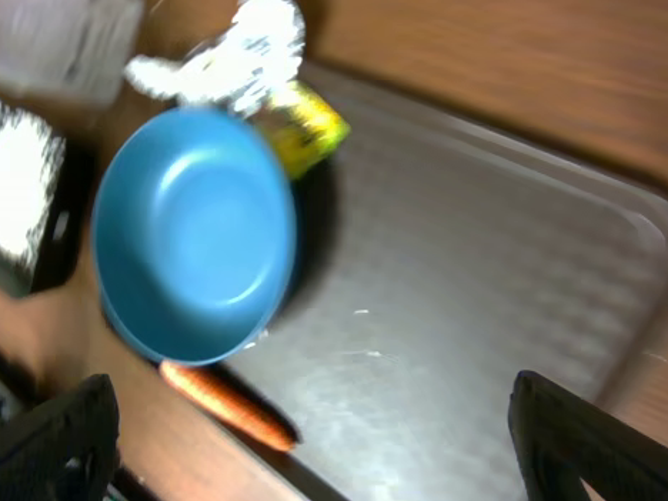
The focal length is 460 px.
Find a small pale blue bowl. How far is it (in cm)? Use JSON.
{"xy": [194, 223], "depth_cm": 41.6}
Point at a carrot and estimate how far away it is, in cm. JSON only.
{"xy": [207, 390], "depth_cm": 38.4}
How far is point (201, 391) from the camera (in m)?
0.385
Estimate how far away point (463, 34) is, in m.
0.320
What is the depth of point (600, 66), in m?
0.283
